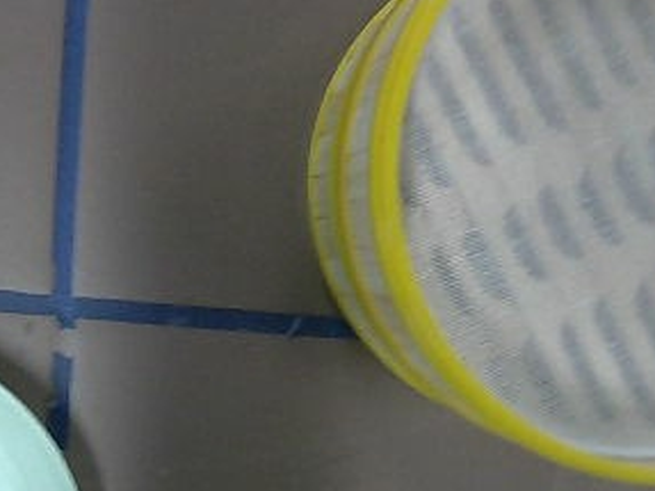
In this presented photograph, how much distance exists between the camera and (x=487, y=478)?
0.51 metres

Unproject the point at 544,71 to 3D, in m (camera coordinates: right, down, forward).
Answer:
(0.078, -0.063, 0.412)

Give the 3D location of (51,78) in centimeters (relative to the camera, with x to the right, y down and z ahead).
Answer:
(-12.2, -7.4, 46.7)

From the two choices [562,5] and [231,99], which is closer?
[562,5]

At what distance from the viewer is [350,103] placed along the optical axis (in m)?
0.43

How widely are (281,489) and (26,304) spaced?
0.15 m

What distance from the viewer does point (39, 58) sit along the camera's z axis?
1.530 feet

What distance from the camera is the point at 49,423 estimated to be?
18.50 inches

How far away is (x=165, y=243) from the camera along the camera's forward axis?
478 millimetres

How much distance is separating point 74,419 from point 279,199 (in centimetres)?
13.8

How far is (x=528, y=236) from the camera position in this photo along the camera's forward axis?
416mm

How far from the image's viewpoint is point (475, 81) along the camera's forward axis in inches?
15.93

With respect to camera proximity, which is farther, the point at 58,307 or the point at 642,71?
the point at 58,307

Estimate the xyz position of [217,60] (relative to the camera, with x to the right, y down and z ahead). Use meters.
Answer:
(-0.049, -0.083, 0.482)

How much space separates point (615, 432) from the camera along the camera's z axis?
412 millimetres

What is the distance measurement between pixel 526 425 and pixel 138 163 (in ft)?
0.67

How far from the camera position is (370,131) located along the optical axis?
383 mm

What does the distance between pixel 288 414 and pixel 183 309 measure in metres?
0.07

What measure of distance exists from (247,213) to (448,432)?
0.14 m

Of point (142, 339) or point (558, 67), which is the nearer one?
point (558, 67)

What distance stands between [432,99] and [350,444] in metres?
0.18
